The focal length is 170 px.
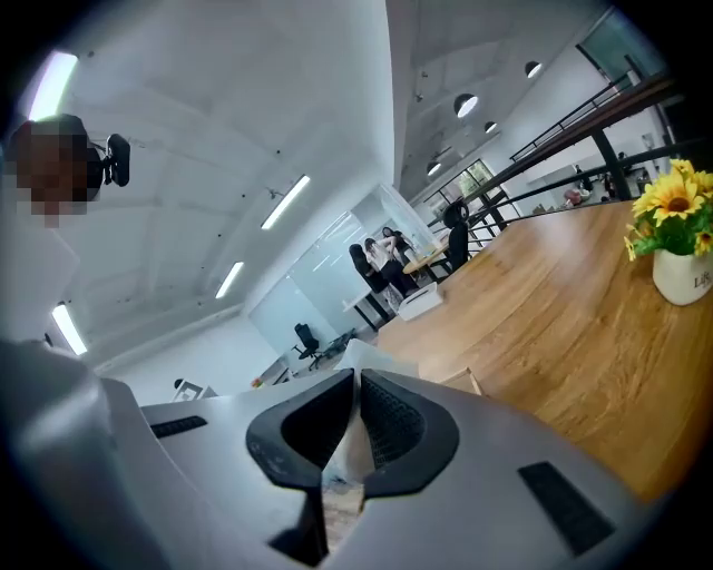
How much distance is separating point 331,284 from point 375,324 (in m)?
1.347

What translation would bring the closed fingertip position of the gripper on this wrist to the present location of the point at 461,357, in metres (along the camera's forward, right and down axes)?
(0.236, 0.253, 0.118)

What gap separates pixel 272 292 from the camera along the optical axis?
4162mm

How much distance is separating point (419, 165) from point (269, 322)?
6.537 metres

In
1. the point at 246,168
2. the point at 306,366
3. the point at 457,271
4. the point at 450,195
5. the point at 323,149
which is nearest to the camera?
the point at 457,271

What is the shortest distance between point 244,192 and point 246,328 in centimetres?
370.4

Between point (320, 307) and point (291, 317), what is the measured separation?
90.8cm

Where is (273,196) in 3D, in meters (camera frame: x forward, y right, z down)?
(2.179, -1.246, -1.322)

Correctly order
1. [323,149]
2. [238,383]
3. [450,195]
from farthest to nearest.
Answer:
1. [450,195]
2. [238,383]
3. [323,149]

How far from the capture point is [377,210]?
11.711ft

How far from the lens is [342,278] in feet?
12.315

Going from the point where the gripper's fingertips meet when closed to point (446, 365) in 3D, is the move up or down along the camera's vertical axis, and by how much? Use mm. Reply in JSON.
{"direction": "down", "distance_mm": 143}

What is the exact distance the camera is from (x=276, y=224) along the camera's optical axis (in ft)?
11.658

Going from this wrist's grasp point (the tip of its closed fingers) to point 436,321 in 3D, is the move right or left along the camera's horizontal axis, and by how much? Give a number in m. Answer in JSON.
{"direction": "right", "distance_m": 0.290}

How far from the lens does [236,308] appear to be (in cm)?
416.1

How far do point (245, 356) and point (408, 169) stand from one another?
7149 mm

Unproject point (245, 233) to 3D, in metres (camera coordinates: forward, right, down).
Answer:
(3.240, -2.474, -1.156)

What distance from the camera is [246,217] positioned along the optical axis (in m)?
2.969

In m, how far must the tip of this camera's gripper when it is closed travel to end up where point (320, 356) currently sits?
4.235

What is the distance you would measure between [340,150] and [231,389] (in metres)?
5.756

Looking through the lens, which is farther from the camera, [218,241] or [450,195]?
[450,195]

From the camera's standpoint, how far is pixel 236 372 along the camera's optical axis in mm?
3377

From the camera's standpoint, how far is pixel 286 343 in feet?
14.331

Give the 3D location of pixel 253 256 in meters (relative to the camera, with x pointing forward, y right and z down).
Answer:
(3.884, -2.665, -0.739)

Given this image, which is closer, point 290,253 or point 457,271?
point 457,271

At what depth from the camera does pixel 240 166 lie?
2011 millimetres

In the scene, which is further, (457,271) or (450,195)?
(450,195)
